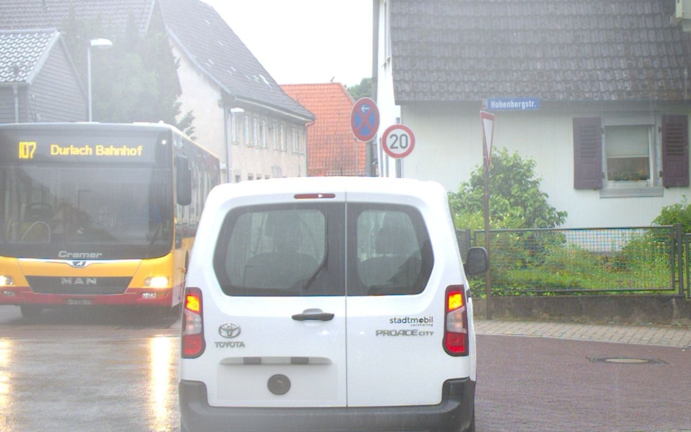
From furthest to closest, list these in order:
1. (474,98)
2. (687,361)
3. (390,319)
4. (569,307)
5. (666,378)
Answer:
(474,98), (569,307), (687,361), (666,378), (390,319)

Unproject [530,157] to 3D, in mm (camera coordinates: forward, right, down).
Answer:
(31547, 3172, -992)

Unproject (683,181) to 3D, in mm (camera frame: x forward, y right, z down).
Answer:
(32557, 5990, -602)

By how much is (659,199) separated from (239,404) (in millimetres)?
22881

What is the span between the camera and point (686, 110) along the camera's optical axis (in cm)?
3241

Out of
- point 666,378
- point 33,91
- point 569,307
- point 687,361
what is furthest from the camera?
point 33,91

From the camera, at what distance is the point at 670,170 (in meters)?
32.7

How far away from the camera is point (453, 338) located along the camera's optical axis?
1051 cm

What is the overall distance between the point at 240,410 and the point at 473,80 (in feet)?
73.3

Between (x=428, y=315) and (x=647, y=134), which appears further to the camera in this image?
(x=647, y=134)

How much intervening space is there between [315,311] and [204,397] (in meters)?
0.80

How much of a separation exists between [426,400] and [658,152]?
23.0m

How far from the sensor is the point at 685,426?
1409 cm

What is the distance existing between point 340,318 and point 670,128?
906 inches

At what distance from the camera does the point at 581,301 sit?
74.9 ft

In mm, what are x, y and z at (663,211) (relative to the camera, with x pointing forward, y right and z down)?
(32539, 5635, -83)

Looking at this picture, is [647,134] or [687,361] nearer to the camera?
[687,361]

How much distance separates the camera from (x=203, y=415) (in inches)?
412

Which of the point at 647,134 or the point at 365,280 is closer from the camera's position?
the point at 365,280

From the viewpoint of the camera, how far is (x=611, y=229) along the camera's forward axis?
3252 cm

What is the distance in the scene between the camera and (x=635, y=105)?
32.2 meters

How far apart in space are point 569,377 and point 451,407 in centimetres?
664

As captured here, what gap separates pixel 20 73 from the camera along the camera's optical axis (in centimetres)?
5009
